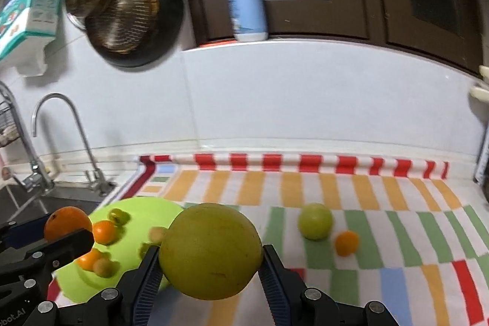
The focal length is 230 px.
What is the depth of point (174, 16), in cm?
31.6
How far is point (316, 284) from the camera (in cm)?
22.7
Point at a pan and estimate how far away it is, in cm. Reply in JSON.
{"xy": [136, 30], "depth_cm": 32.2}
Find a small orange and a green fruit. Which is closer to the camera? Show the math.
Small orange: at (67, 220), depth ≈ 14.4 cm
Green fruit: at (210, 251), depth ≈ 9.2 cm
Comparison: 9.2 < 14.4
Answer: green fruit
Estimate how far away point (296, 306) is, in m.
0.066
